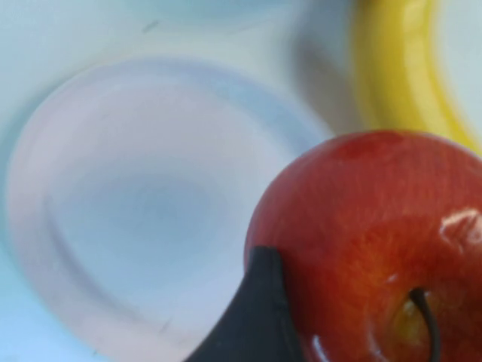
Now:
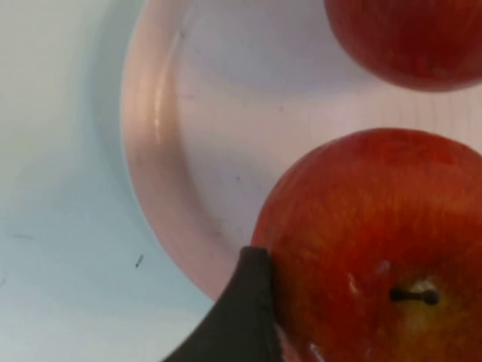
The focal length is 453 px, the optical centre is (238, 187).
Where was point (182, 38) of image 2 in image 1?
[46, 210]
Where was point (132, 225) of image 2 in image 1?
[79, 338]
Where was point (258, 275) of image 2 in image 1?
on the gripper
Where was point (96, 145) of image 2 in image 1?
[29, 296]
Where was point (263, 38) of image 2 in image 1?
[102, 187]
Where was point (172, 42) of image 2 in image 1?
[40, 218]
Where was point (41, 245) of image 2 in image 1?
out of view
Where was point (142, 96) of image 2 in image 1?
[36, 264]
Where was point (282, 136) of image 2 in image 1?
[149, 247]
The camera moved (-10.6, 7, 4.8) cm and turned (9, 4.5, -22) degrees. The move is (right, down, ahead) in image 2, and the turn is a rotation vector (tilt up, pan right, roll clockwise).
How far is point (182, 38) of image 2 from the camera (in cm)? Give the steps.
In image 1: (46, 210)
Lens distortion: small
Corrected for the turn = (46, 210) rotated by (-9, -4.5, 22) degrees = (-7, 198)
Disparity in x = -7 - 182 = -189 px
Pixels from centre = -7 - 238 = -245 px
Depth = (focal length · move right - pixels from centre · move ahead) / disparity = (453 · (-10.6) - (-245) · 4.8) / (-189) = (-4801.8 - (-1176)) / (-189) = -3625.8 / (-189) = 19.2 cm
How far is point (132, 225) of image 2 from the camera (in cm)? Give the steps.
In image 1: (79, 338)
Lens distortion: small
Corrected for the turn = (79, 338) rotated by (-9, -4.5, 22) degrees = (-36, 341)
Disparity in x = -36 - 132 = -168 px
Pixels from centre = -36 - 238 = -274 px
Depth = (focal length · move right - pixels from centre · move ahead) / disparity = (453 · (-10.6) - (-274) · 4.8) / (-168) = (-4801.8 - (-1315.2)) / (-168) = -3486.6 / (-168) = 20.8 cm
